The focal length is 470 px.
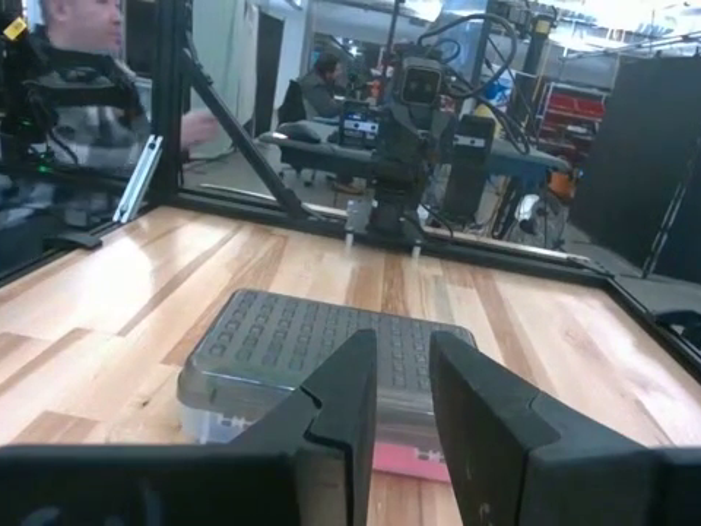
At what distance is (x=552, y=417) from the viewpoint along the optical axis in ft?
0.212

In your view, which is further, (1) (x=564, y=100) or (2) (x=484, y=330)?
(1) (x=564, y=100)

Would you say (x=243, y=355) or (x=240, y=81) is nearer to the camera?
(x=243, y=355)

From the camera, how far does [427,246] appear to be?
0.759 meters

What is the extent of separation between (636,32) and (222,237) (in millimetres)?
4958

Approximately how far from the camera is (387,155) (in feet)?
2.287

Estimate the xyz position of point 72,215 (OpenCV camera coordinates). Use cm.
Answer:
(-40.0, -6.8, 68.5)

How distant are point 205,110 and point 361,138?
592 mm

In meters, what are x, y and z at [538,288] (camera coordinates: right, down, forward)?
(0.283, 0.039, 0.707)

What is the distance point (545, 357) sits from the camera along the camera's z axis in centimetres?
50.8

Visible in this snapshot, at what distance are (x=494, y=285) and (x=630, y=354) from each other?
19.7 centimetres

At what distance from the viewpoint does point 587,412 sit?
42.4cm

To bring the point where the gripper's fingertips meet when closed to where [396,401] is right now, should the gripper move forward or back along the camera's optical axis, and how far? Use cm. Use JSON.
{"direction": "forward", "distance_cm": 18.2}

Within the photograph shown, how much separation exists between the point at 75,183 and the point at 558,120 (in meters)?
5.131

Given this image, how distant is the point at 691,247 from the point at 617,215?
2.456 ft

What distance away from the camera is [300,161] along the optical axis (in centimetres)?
124.8

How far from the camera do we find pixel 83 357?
37.6cm

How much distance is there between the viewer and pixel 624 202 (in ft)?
14.214

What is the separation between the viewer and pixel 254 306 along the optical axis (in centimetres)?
36.8

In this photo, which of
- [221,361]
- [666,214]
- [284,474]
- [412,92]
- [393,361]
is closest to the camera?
[284,474]

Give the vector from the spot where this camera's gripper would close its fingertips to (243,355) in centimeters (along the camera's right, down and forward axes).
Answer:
(-8.1, 4.0, 19.6)

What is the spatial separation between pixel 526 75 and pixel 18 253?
1457mm

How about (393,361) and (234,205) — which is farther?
(234,205)

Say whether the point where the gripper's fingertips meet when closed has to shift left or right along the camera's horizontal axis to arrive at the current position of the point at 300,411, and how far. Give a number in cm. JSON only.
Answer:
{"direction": "left", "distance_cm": 2.0}

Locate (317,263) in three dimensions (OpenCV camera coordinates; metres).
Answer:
(-0.044, 0.001, 0.648)

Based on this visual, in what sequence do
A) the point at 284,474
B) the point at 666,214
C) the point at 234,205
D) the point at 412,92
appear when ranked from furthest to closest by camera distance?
the point at 666,214
the point at 234,205
the point at 412,92
the point at 284,474

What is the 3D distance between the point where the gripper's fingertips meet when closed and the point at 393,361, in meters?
0.226
